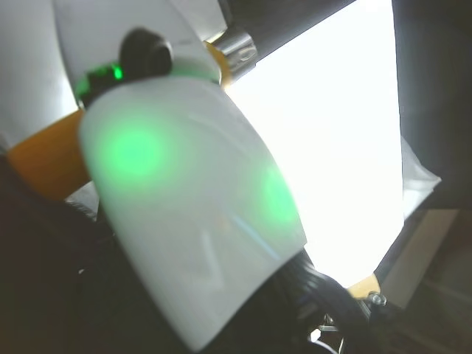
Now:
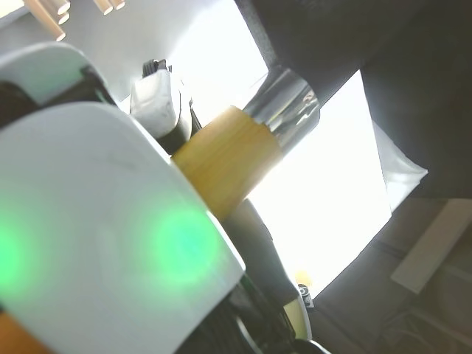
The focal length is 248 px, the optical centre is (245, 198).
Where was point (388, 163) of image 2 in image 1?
[406, 169]
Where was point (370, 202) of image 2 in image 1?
[390, 209]
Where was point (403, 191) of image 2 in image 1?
[417, 199]
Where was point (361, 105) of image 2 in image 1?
[391, 106]
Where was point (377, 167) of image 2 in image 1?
[398, 173]
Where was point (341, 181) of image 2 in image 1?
[370, 185]
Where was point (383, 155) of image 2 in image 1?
[402, 161]
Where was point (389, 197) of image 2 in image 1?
[403, 205]
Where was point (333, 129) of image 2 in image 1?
[369, 128]
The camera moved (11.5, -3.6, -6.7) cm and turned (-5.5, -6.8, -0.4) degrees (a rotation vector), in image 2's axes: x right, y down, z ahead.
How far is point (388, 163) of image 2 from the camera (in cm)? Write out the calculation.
In image 1: (406, 169)
Lens distortion: too large to triangulate
Estimated depth ≈ 61.6 cm
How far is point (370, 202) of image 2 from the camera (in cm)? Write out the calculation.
In image 1: (390, 209)
Lens distortion: small
With the camera's turn undone = (390, 209) rotated by (5.5, 6.8, 0.4) degrees = (433, 186)
Shift in x = 433 - 370 = 63 px
Pixels from centre = 433 - 245 = 188 px
Depth = (focal length × move right - pixels from centre × move ahead) / shift = (248 × 11.5 - 188 × (-6.7)) / 63 = (2852 - (-1259.6)) / 63 = 4111.6 / 63 = 65.3 cm
